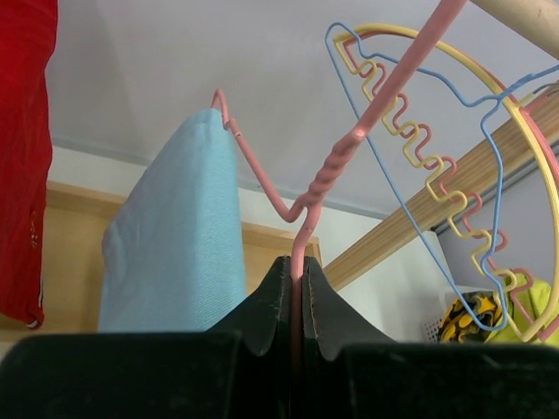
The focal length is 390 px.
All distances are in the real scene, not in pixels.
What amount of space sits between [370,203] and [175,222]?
77.7 cm

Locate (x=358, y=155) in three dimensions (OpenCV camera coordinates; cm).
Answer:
(17.1, -11.6, 82.6)

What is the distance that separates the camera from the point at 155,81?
2.044 ft

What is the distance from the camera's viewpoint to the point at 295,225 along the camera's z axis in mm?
836

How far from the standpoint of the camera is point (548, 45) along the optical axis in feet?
0.950

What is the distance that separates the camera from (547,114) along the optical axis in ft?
1.166

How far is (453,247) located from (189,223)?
0.983 metres

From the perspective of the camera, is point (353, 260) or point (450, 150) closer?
point (353, 260)

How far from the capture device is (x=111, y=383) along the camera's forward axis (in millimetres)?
31

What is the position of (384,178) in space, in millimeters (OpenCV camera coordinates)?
(248, -73, 901)

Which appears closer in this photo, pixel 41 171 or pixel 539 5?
pixel 539 5

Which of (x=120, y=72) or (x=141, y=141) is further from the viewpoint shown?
(x=141, y=141)

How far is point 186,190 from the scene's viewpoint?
26.8 cm

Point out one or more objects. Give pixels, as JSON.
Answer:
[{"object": "pink wire hanger", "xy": [319, 186]}]

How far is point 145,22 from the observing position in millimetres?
544

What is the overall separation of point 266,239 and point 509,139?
451mm

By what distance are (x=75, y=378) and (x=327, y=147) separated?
0.783 metres

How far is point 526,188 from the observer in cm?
90.8
